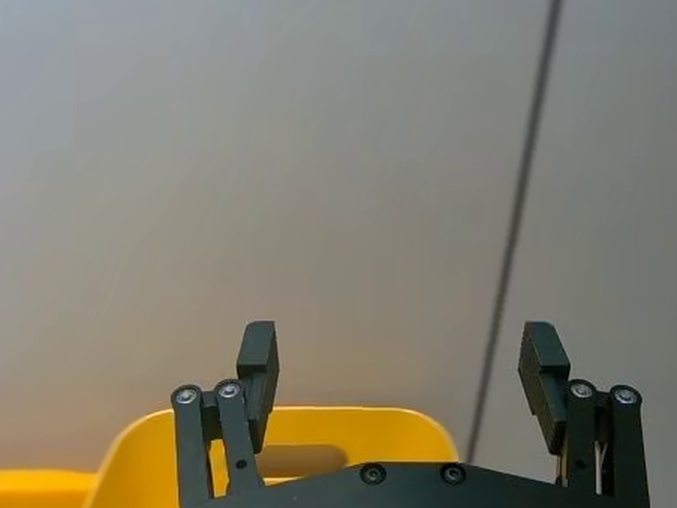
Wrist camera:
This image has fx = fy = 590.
Question: Who's closer to the camera, the point at (388,144) or the point at (171,456)? Tell me briefly.
Answer: The closer one is the point at (388,144).

Question: is the point at (123,18) more distant from the lens than the point at (276,262)
Write 1 for yes and 0 for no.
Answer: 0

Question: From where the camera stands, is the point at (113,195) or the point at (330,370) closer? Tell me briefly.
Answer: That would be the point at (113,195).

Question: What's the camera depth reading for the point at (169,194)? A rough figure will do. Tell me briefly.
Answer: Looks like 32 centimeters.

